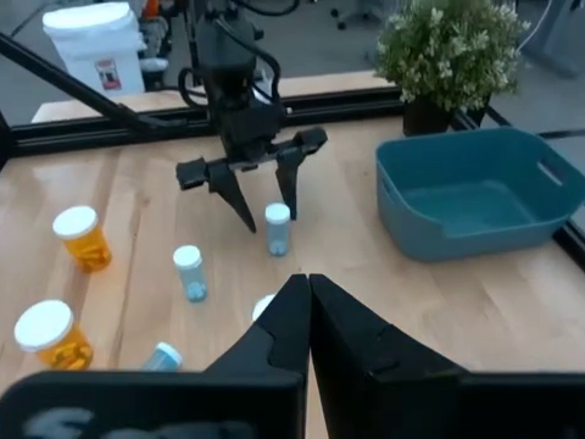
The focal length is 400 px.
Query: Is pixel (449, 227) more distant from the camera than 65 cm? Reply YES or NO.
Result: NO
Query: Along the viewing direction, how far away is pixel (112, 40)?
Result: 198.9 cm
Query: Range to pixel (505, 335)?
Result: 38.3 cm
